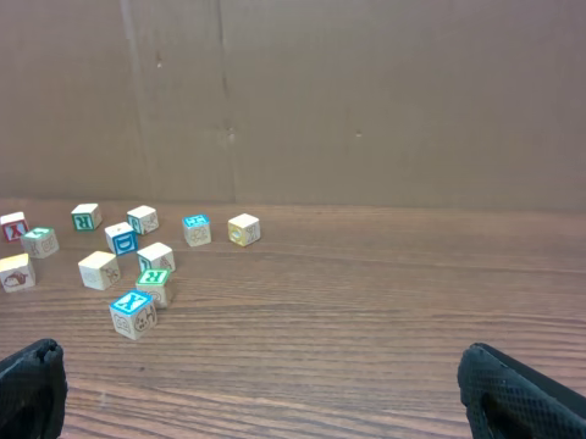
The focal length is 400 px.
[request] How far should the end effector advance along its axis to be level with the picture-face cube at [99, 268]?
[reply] Measured along the approach axis, the fingertips are short of the picture-face cube at [99, 268] by 29.8 centimetres.
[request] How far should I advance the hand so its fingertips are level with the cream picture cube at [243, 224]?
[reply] The forward distance from the fingertips along the tool axis to the cream picture cube at [243, 224] is 39.2 centimetres.
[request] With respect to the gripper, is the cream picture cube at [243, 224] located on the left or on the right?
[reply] To grasp the cream picture cube at [243, 224], the jaws have to slide left.
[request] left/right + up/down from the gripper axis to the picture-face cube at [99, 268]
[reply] The alignment correction needed for the picture-face cube at [99, 268] in the gripper's frame is 19.0 centimetres to the left and 16.0 centimetres down.
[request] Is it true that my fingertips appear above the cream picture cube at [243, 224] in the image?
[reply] No.
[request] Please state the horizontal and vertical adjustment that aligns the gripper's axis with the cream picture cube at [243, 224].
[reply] The in-plane displacement from the gripper axis to the cream picture cube at [243, 224] amounts to 3.8 centimetres to the left and 15.1 centimetres down.
